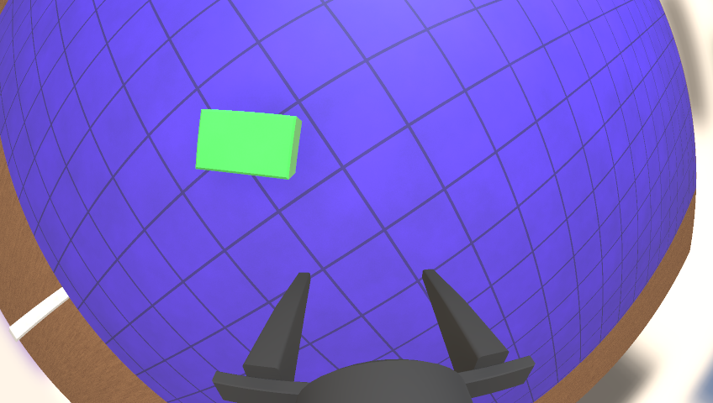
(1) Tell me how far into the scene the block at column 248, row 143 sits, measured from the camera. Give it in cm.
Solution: Approximately 13.9 centimetres.
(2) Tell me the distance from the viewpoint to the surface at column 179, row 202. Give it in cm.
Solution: I'd estimate 17.6 centimetres.
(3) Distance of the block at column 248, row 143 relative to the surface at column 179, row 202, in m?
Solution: Just about 0.091 metres.
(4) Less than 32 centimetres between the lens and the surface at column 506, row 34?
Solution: yep
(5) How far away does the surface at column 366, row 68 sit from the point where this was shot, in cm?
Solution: Around 17.2 centimetres.
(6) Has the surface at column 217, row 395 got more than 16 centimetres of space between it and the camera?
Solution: yep
